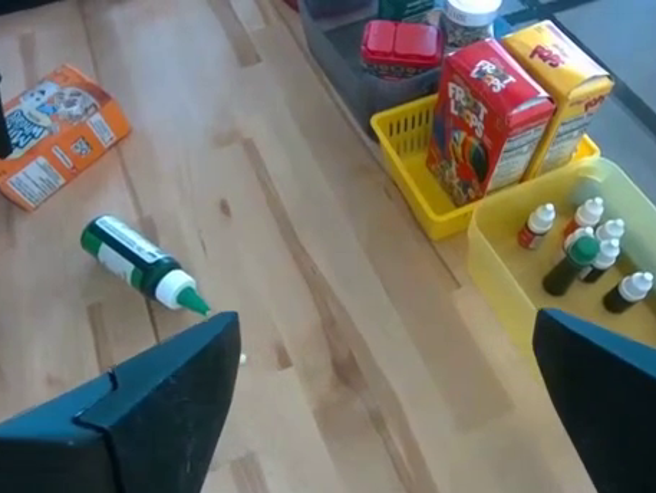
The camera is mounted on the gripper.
lateral correction for the green-capped bottle at pixel column 132, row 257 ... left
lateral correction for the yellow tray at pixel column 401, row 124 ... right
lateral correction for the orange cereal box at pixel column 65, row 117 ... left
